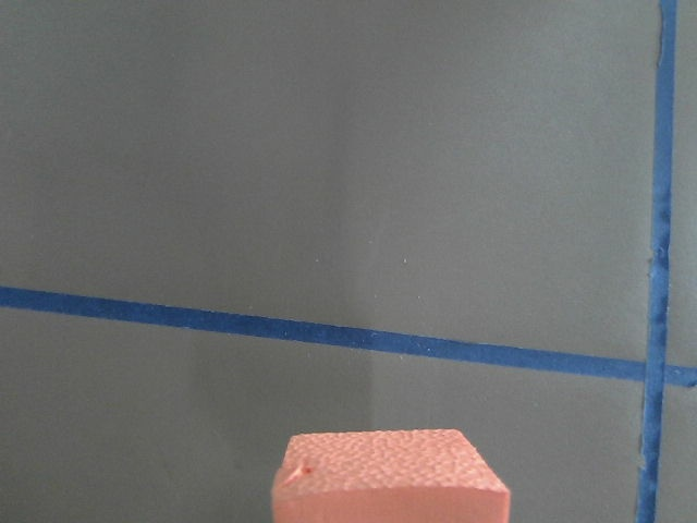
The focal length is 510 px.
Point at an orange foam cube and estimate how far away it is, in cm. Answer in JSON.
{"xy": [387, 479], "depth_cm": 12.4}
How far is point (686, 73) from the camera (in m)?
0.261
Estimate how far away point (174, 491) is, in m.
0.235
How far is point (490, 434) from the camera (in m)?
0.241
